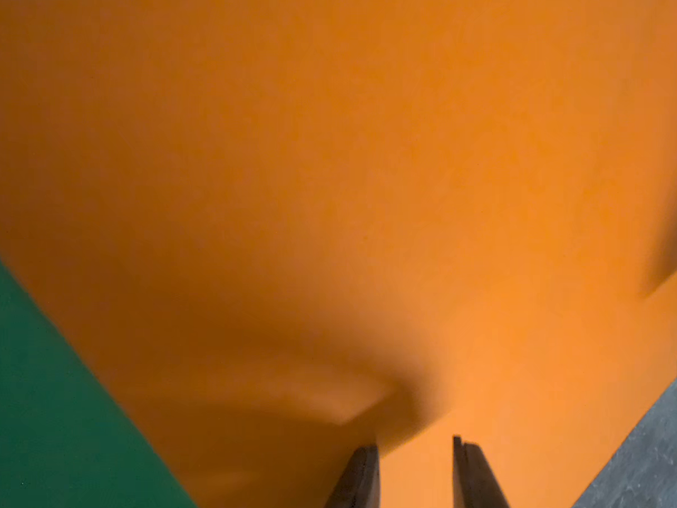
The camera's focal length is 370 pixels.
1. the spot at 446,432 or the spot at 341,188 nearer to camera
spot at 341,188
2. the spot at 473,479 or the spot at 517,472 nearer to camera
spot at 473,479
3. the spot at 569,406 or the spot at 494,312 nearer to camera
spot at 494,312
